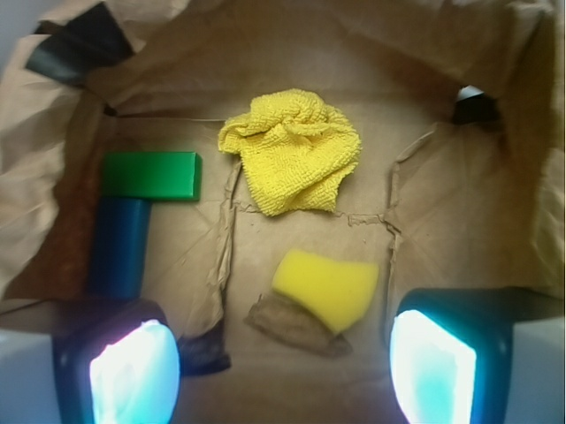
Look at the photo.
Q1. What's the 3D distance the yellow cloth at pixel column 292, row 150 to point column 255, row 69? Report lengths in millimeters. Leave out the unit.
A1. 67

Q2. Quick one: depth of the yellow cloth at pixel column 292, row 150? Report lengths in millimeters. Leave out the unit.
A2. 164

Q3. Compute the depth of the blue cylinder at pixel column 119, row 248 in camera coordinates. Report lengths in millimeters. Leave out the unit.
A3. 178

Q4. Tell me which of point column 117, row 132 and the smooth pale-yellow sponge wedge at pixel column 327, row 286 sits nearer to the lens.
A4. smooth pale-yellow sponge wedge at pixel column 327, row 286

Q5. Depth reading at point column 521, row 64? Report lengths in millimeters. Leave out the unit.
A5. 111

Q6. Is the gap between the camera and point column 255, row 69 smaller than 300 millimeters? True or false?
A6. true

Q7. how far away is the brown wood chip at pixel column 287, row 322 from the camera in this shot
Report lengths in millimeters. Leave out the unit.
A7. 170

